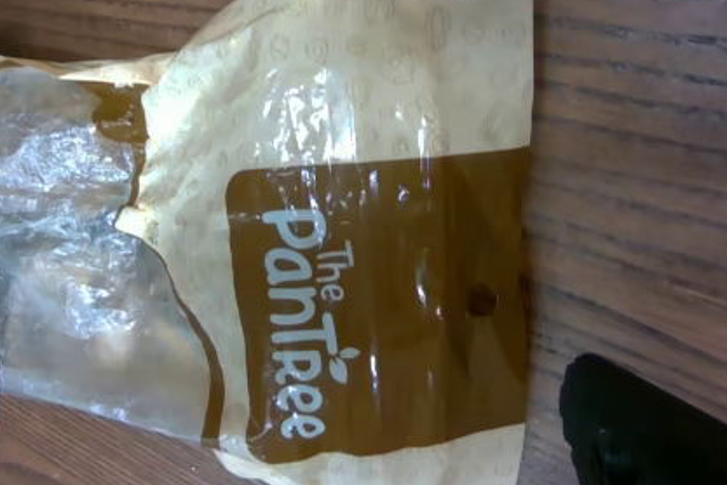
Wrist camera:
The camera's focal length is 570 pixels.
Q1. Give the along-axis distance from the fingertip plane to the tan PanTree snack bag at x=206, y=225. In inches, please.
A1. About 1.7 in.

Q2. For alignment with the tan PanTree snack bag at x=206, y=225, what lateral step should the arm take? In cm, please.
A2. Left by 2.0 cm.

